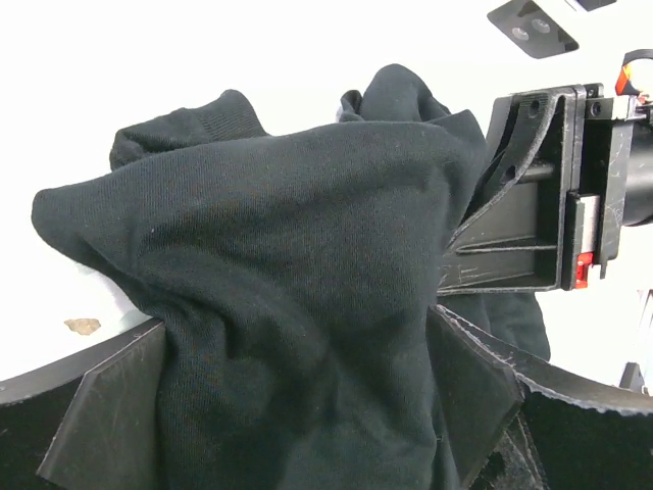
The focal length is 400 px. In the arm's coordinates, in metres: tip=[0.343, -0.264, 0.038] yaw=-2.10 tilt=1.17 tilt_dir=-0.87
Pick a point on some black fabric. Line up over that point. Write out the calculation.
Black fabric: pixel (284, 254)
Going straight down, the gripper lands at: (311, 314)
Offset right in the image ~ -0.020 m
Offset up in the image ~ 0.018 m
Image right, in the arm's axes = (cos(yaw), sin(yaw)) = (cos(-2.10), sin(-2.10)) = (-0.505, -0.863)
Image up, in the arm's axes = (-sin(yaw), cos(yaw)) = (0.863, -0.505)
Move = offset right * image right + offset up * image up = -0.020 * (-0.505, -0.863) + 0.018 * (0.863, -0.505) = (0.026, 0.008) m
New position = tip + move = (0.343, -0.264) + (0.026, 0.008) = (0.369, -0.256) m
Distance to move = sqrt(0.026**2 + 0.008**2) = 0.027 m
Lined up before the move (within 0.02 m)? 0.027 >= 0.02, so no
